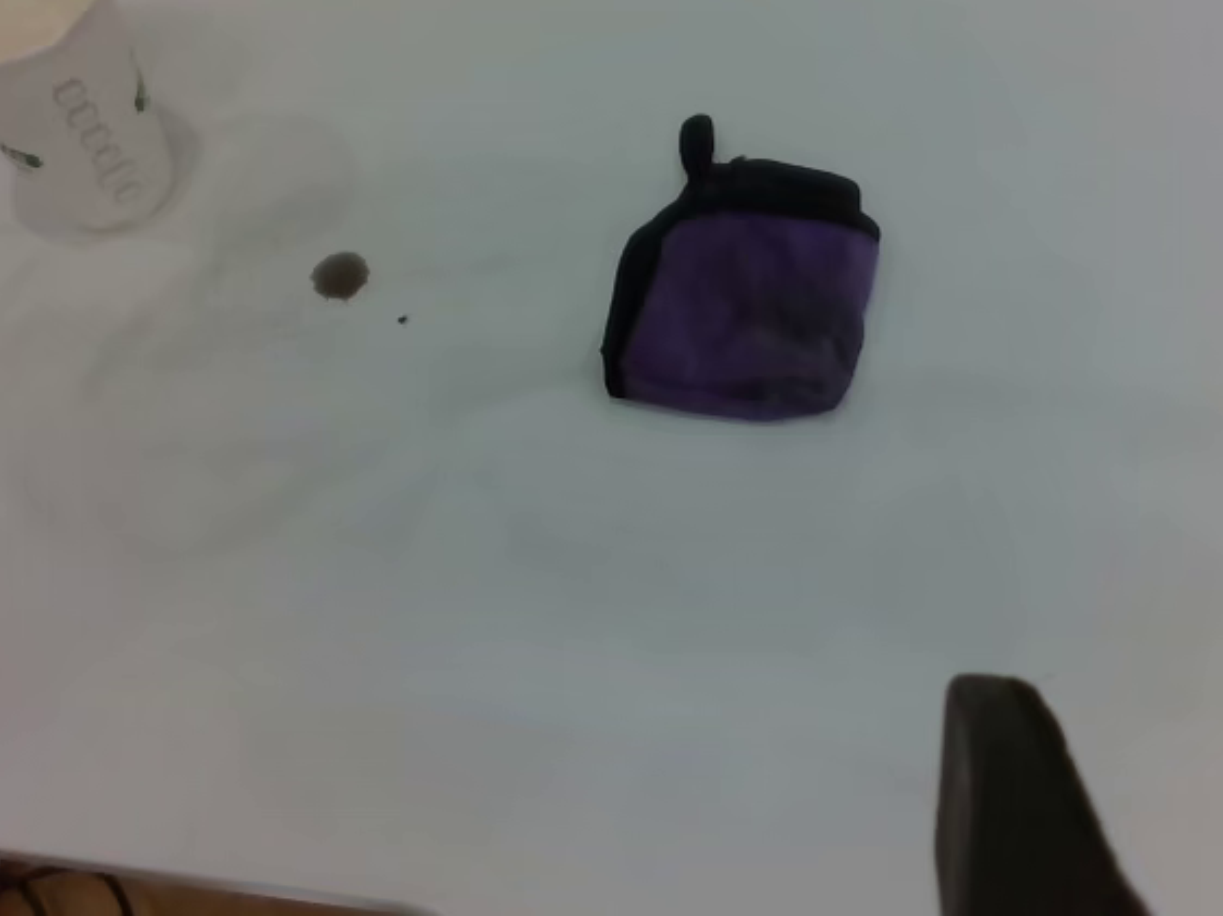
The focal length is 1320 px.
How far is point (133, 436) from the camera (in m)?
0.556
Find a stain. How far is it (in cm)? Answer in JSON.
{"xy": [342, 273], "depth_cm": 59.4}
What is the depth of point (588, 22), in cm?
66.7
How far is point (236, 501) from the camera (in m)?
0.536
